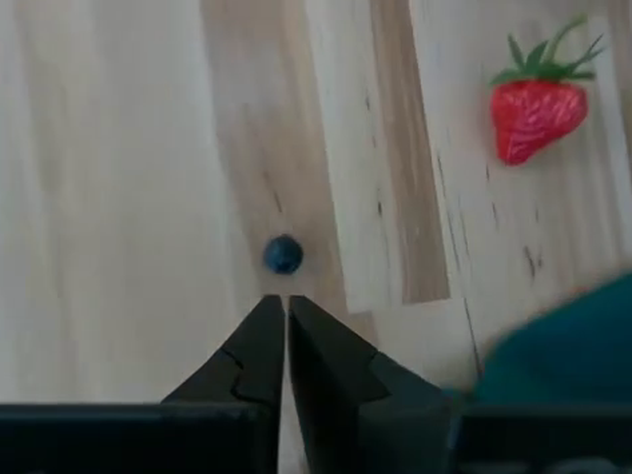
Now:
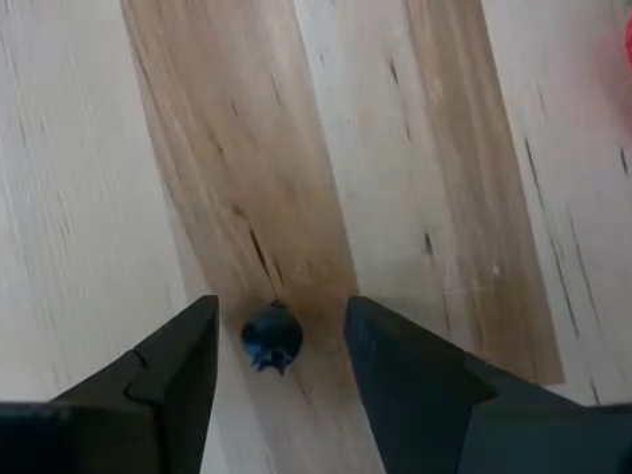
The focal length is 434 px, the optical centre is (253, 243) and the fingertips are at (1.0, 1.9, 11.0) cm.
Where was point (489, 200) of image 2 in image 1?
[416, 185]
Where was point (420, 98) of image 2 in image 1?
[381, 121]
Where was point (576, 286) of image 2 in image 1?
[459, 240]
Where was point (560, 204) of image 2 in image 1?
[454, 194]
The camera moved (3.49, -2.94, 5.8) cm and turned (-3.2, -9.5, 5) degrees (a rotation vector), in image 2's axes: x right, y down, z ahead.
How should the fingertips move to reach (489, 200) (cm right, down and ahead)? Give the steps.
Same point in image 1: (416, 185)
Lens distortion: small
Without the rotation = (416, 185) rotated by (3.2, 9.5, -5) degrees = (499, 136)
Shift in y = 136 - 200 = -64 px
Pixels from centre = 136 - 243 = -107 px
Depth = (focal length * move down - pixels from centre * move ahead) / shift = (434 * (-2.94) - (-107) * 5.8) / (-64) = (-1275.96 - (-620.6)) / (-64) = -655.36 / (-64) = 10.2 cm
Right of the camera = (x - centre x) * depth / focal length = (489 - 253) * 10.2 / 434 = 5.5 cm
Down from the camera = (y - centre y) * depth / focal length = (200 - 243) * 10.2 / 434 = -1.0 cm
From the fingertips = (right, down, depth) - fingertips = (5.5, -1.0, 10.2) - (1.0, 1.9, 11.0) = (4.5, -2.9, -0.8) cm
Is that point where the fingertips would close? no
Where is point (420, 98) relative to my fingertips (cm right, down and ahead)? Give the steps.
Same point in image 1: (381, 121)
Lens distortion: small
Without the rotation = (381, 121) rotated by (3.2, 9.5, -5) degrees = (454, 70)
Shift in x = 454 - 420 = 34 px
Pixels from centre = 454 - 253 = 201 px
Depth = (focal length * move right - pixels from centre * move ahead) / shift = (434 * 3.49 - 201 * 5.8) / 34 = (1514.66 - 1165.8) / 34 = 348.86 / 34 = 10.3 cm
Right of the camera = (x - centre x) * depth / focal length = (420 - 253) * 10.3 / 434 = 4.0 cm
Down from the camera = (y - centre y) * depth / focal length = (98 - 243) * 10.3 / 434 = -3.4 cm
From the fingertips = (right, down, depth) - fingertips = (4.0, -3.4, 10.3) - (1.0, 1.9, 11.0) = (3.0, -5.3, -0.7) cm
Is that point where the fingertips would close? no
